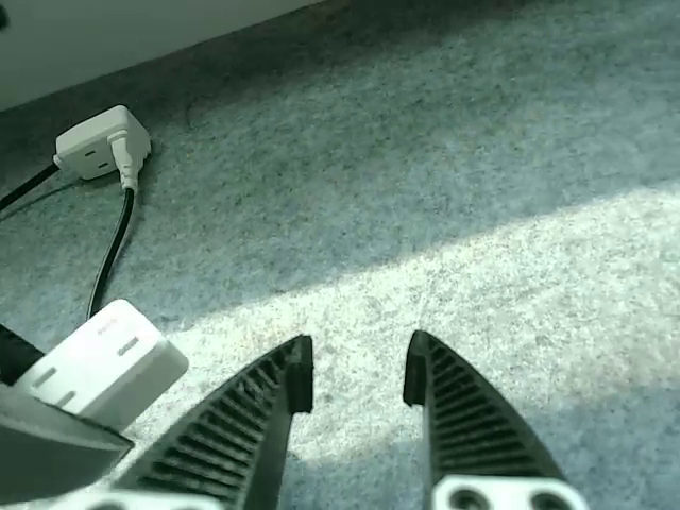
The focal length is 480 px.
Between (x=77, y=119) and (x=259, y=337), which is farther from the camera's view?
(x=77, y=119)

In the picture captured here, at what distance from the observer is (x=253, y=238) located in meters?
0.233

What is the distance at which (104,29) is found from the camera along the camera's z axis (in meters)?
0.379

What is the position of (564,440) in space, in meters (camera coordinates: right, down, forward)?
(0.068, 0.059, 0.153)

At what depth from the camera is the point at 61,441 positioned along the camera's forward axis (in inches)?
4.32

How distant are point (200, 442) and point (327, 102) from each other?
0.755 feet

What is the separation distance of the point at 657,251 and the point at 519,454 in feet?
0.441

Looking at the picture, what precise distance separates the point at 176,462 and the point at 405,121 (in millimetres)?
212

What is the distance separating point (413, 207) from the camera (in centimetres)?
22.2

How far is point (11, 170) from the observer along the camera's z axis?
32.4cm

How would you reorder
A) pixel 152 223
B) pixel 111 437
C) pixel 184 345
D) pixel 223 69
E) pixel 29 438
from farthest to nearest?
1. pixel 223 69
2. pixel 152 223
3. pixel 184 345
4. pixel 111 437
5. pixel 29 438

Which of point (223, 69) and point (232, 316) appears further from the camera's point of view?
point (223, 69)

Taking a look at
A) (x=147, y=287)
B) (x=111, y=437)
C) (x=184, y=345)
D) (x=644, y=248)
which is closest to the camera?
(x=111, y=437)

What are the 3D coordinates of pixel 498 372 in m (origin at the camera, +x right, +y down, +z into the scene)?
(0.052, 0.041, 0.170)

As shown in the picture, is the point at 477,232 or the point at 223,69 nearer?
the point at 477,232

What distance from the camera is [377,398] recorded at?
6.83 inches

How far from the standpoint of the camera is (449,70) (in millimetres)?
272

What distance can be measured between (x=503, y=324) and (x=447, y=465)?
104 mm

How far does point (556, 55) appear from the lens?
259 millimetres

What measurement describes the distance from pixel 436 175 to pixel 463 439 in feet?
0.520

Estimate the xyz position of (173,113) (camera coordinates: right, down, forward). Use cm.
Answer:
(-11.6, -9.3, 31.2)

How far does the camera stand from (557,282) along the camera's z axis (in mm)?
185

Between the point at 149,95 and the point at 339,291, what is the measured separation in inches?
8.84
